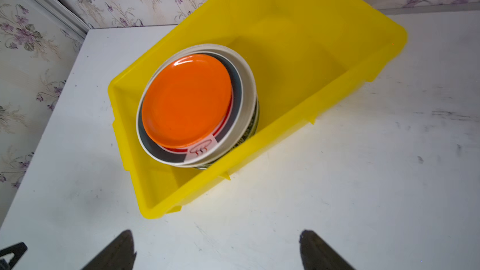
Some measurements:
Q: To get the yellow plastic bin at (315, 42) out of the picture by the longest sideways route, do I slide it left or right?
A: Left.
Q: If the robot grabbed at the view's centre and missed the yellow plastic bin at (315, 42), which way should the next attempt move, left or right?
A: Right.
